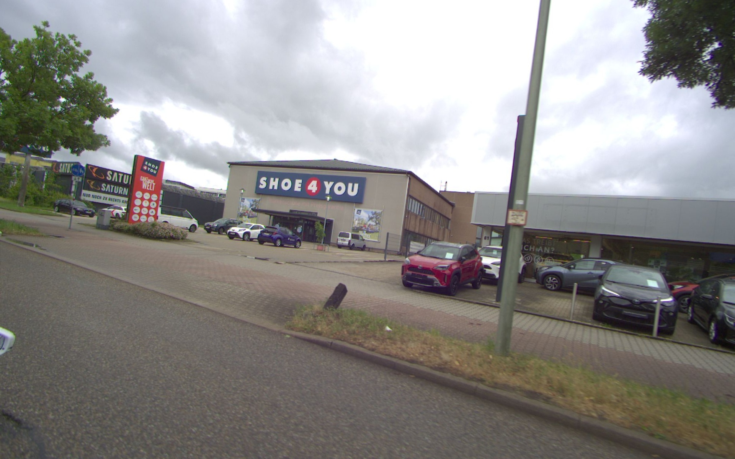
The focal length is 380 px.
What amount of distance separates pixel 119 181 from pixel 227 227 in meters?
25.8

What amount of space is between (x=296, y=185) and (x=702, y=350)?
4984 cm

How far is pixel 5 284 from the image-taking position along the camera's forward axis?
6.42m

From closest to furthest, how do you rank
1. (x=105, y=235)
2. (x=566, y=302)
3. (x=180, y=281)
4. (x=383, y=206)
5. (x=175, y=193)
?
(x=180, y=281)
(x=566, y=302)
(x=105, y=235)
(x=383, y=206)
(x=175, y=193)

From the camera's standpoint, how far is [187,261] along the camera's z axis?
12441 mm

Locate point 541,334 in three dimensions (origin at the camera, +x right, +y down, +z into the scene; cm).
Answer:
(356, 188, 778)

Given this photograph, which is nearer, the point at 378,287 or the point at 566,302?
the point at 378,287

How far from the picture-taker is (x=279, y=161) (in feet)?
195

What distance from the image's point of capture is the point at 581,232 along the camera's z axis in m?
15.9

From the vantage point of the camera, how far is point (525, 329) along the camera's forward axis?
26.2ft

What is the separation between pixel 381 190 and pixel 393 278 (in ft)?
115

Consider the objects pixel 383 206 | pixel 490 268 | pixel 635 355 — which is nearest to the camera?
pixel 635 355

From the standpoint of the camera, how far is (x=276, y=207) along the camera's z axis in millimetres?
55226

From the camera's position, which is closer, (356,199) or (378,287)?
(378,287)

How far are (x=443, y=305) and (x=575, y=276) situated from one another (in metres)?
8.46

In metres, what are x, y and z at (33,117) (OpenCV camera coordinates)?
(-12.83, -4.51, 14.41)

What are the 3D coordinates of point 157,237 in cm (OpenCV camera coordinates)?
(-1079, -11, 1924)

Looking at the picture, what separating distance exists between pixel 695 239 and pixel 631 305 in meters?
7.09

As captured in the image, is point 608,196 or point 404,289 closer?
point 404,289

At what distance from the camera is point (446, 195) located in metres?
71.1

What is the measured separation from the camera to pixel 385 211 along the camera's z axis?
158 feet

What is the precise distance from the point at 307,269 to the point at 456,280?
18.1 ft

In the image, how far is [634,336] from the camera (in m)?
8.69
